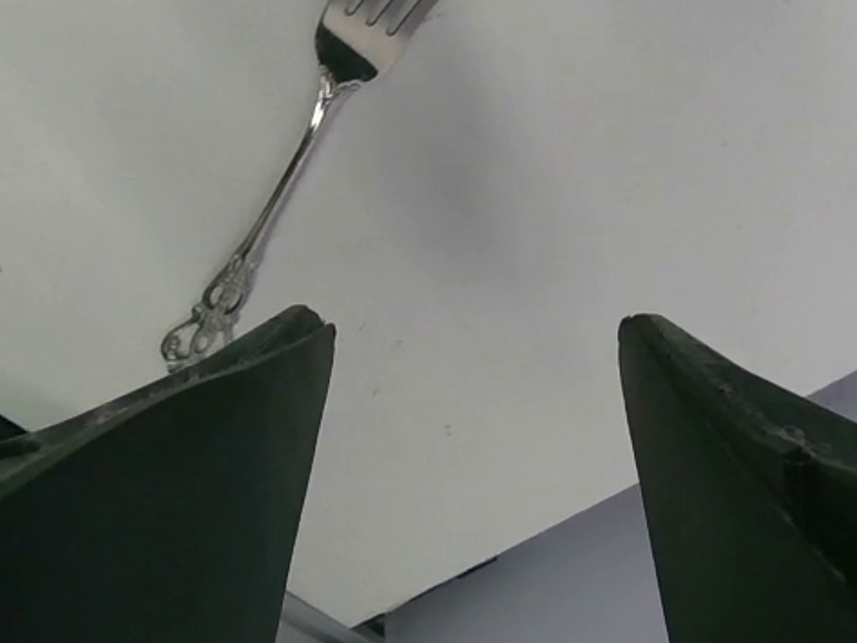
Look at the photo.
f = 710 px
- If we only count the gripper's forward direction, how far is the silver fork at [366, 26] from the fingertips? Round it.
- 11 cm more.
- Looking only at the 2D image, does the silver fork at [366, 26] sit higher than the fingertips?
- Yes.
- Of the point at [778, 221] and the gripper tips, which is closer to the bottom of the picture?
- The gripper tips are nearer the bottom of the picture than the point at [778, 221].
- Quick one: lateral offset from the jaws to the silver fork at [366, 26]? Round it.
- Around 3 cm to the left.
